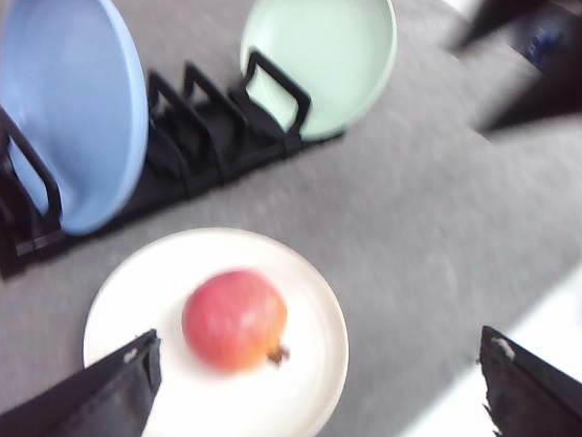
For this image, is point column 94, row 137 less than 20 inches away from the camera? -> yes
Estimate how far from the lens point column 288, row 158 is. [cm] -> 57.3
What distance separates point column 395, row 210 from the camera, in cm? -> 55.7
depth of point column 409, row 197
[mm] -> 577
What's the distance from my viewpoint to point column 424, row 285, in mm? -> 492
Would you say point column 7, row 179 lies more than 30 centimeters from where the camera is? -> yes
